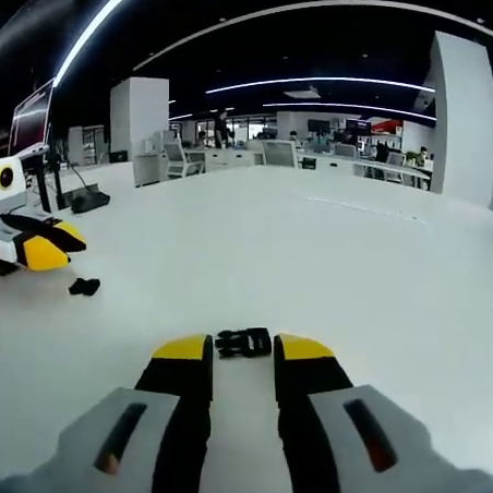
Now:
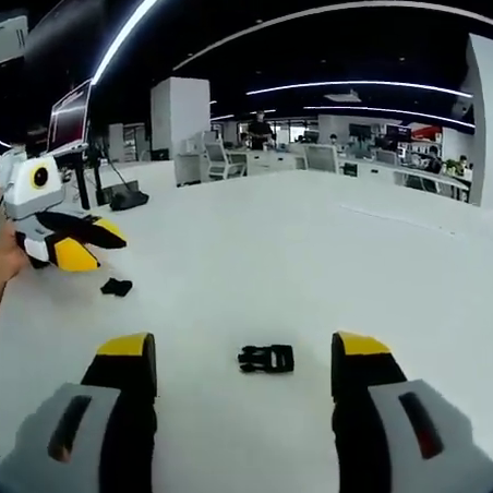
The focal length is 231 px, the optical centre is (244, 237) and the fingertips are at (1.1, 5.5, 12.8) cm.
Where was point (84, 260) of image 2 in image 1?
[54, 256]
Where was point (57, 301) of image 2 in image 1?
[25, 305]
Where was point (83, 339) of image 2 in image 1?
[57, 340]
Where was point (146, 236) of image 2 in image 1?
[108, 236]
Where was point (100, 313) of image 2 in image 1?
[71, 313]
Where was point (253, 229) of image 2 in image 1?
[216, 223]
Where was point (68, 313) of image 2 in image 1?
[38, 315]
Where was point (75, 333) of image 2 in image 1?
[48, 334]
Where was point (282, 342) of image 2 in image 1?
[257, 326]
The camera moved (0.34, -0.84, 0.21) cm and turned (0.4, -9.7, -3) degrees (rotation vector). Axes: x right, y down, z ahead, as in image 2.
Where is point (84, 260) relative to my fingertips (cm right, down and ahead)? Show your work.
In image 1: (54, 256)
Lens distortion: too large to triangulate
Estimated depth: about 17.6 cm
Right of the camera: about -14.8 cm
Down from the camera: about 2.1 cm
Offset = (right, down, depth) - fingertips = (-14.8, 2.1, 17.6) - (1.1, 5.5, 12.8) = (-15.9, -3.4, 4.8) cm
Between the fingers? no
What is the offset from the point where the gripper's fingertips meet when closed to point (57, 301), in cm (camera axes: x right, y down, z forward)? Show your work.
In image 1: (25, 305)
Lens distortion: too large to triangulate
Estimated depth: about 17.0 cm
Right of the camera: about -19.0 cm
Down from the camera: about 6.5 cm
Offset = (right, down, depth) - fingertips = (-19.0, 6.5, 17.0) - (1.1, 5.5, 12.8) = (-20.1, 1.0, 4.2) cm
Between the fingers? no
